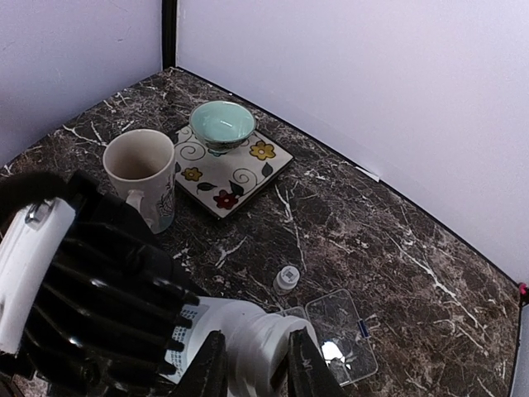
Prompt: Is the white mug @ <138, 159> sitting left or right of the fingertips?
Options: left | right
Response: left

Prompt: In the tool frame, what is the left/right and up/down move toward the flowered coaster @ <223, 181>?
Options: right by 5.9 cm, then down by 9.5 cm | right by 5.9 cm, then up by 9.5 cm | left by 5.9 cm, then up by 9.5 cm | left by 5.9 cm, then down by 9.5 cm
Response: left by 5.9 cm, then down by 9.5 cm

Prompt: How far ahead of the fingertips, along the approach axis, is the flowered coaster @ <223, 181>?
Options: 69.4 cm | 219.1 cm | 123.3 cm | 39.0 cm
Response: 39.0 cm

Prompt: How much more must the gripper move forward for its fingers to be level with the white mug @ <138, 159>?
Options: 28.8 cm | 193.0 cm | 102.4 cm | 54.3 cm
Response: 28.8 cm

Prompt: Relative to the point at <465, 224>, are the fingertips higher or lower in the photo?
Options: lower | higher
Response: lower

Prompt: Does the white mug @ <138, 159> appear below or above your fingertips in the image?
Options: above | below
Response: above

